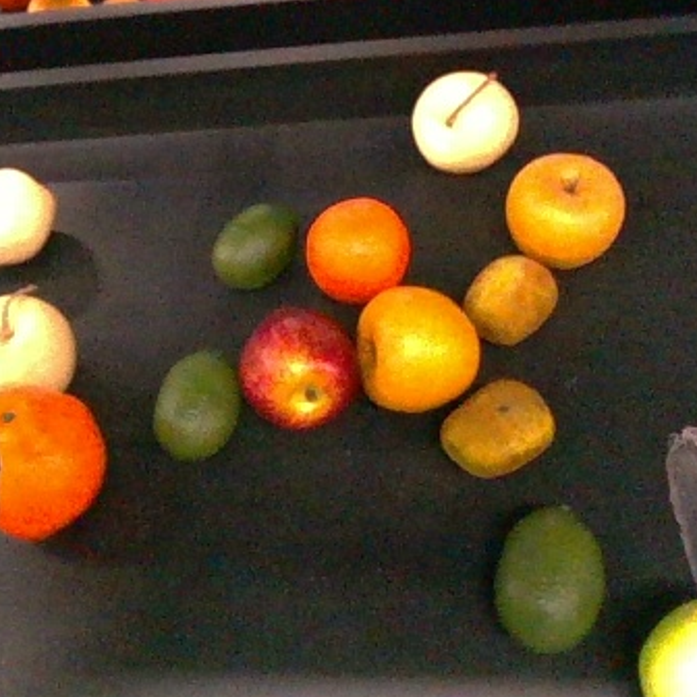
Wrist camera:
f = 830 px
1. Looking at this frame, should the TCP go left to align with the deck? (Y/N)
N
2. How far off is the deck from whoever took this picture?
50.2 centimetres
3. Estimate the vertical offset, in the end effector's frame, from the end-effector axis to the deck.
Down: 37.4 centimetres
